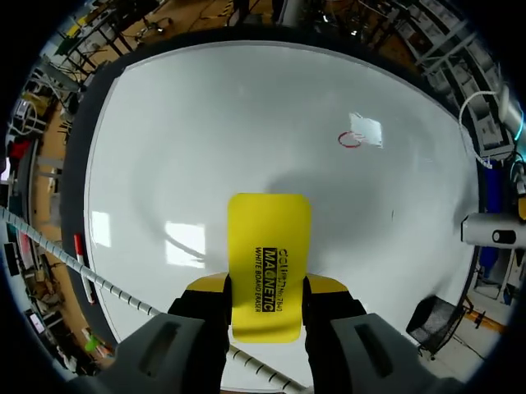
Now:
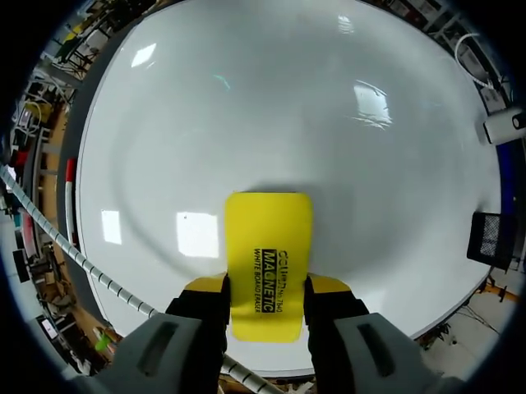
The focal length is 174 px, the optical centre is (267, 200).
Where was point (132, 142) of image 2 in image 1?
[140, 265]
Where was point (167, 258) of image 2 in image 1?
hidden
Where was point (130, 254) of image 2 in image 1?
hidden
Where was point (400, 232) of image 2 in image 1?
hidden
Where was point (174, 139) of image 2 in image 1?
[176, 278]
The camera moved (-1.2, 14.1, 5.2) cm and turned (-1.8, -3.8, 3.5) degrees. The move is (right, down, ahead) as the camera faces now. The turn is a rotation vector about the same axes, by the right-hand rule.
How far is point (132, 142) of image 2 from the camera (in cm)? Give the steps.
In image 1: (140, 265)
Lens distortion: too large to triangulate
Estimated depth ~ 12.3 cm
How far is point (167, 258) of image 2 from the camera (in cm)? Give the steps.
In image 1: hidden, so can't triangulate
Estimated depth ~ 12.4 cm
